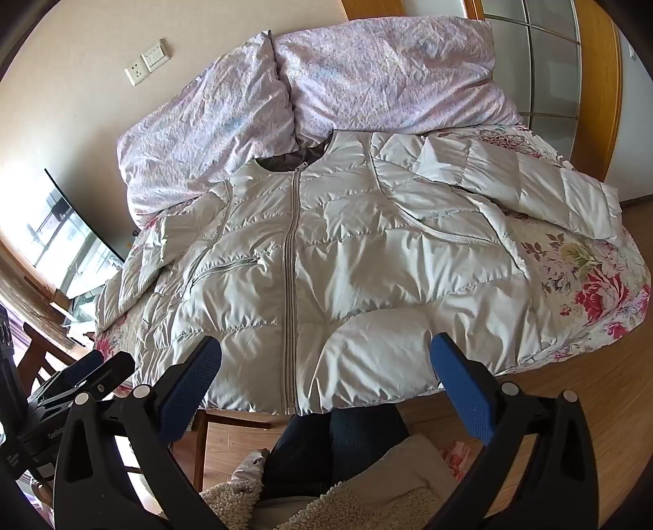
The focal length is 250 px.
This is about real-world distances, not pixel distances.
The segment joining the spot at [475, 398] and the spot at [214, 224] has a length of 19.6 in.
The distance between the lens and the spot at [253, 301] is 11.1 in.
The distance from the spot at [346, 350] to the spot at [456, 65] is 25.1 in.
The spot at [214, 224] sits 18.2 in from the camera.
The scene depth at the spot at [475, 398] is 2.5 in.
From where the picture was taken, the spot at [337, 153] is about 19.2 in away.
